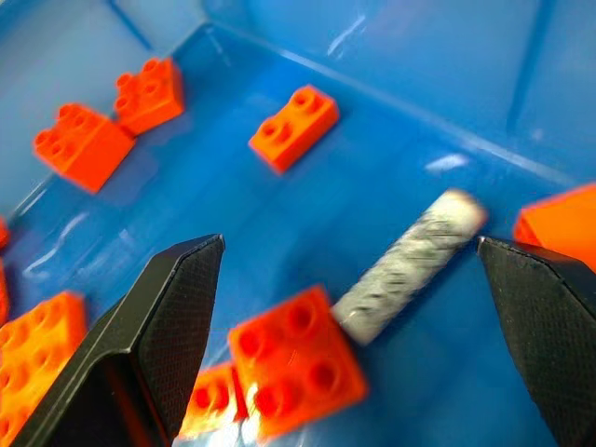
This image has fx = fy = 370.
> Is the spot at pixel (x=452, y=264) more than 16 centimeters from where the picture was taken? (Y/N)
N.
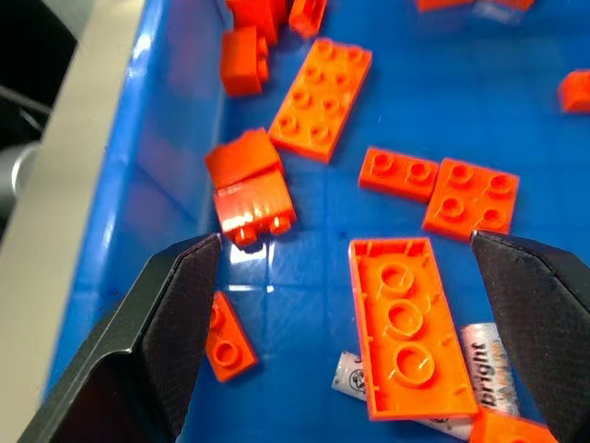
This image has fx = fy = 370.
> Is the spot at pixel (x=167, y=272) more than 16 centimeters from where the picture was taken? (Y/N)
N.
